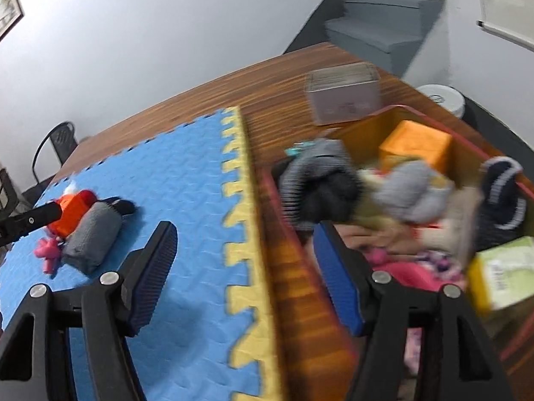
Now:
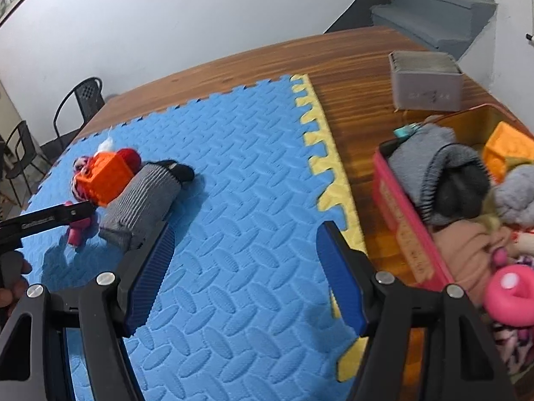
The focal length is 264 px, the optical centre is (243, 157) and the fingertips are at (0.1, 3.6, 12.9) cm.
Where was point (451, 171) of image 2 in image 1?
[317, 181]
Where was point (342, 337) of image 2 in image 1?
[236, 330]
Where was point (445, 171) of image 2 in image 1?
[308, 182]
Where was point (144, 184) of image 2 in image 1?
[92, 217]
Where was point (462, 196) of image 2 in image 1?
[328, 202]
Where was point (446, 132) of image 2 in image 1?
[332, 144]
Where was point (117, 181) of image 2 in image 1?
[77, 218]
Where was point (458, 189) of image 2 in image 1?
[324, 197]
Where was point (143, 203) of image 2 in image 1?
[92, 233]
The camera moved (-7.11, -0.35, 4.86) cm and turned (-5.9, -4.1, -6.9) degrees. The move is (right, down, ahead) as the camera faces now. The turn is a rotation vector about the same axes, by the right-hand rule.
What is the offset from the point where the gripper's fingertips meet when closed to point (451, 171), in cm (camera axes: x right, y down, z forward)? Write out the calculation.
Same point in image 1: (317, 181)
Lens distortion: too large to triangulate
Depth ≈ 12.9 cm
Right of the camera ≈ 13.3 cm
Down from the camera ≈ 0.9 cm
Offset = (right, down, depth) - fingertips = (13.3, 0.9, 12.9) - (0.1, 3.6, 12.9) = (13.2, -2.7, 0.0) cm
Is that point where the fingertips would close? no
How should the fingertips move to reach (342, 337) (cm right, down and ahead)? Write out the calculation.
Same point in image 1: (236, 330)
Lens distortion: too large to triangulate
Depth ≈ 13.0 cm
Right of the camera ≈ 6.3 cm
Down from the camera ≈ 11.4 cm
Offset = (right, down, depth) - fingertips = (6.3, 11.4, 13.0) - (0.1, 3.6, 12.9) = (6.2, 7.8, 0.1) cm
Is that point where the fingertips would close? no
